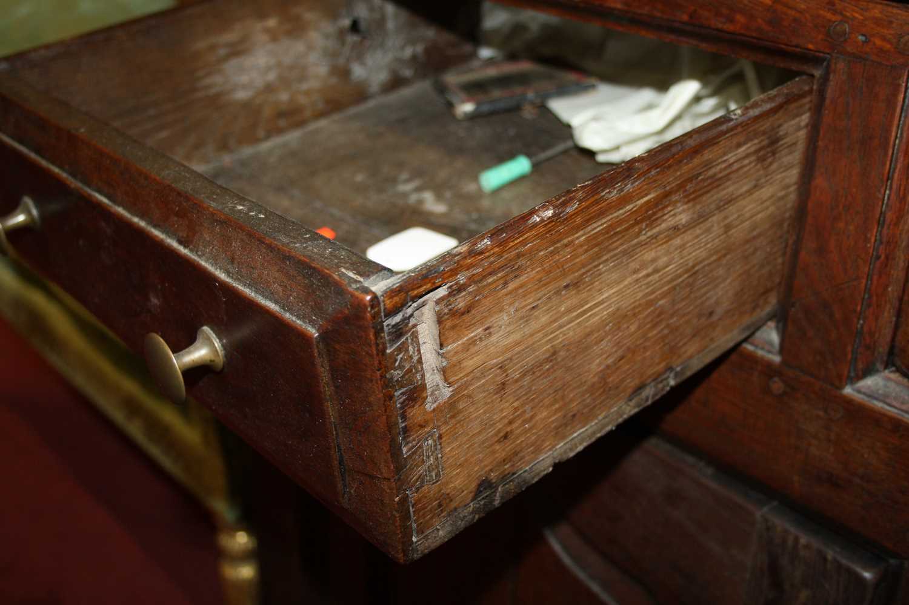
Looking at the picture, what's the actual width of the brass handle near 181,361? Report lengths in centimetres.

roughly 3.4 cm

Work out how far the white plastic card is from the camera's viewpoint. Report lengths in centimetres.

roughly 78.6 cm

